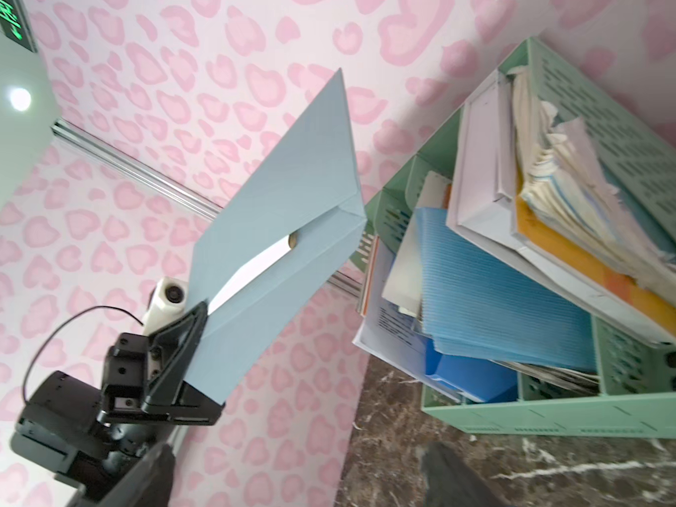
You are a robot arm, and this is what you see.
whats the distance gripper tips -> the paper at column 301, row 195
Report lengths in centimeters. 14.4 cm.
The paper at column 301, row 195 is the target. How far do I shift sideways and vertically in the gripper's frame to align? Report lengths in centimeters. 0.2 cm right, 3.6 cm up.
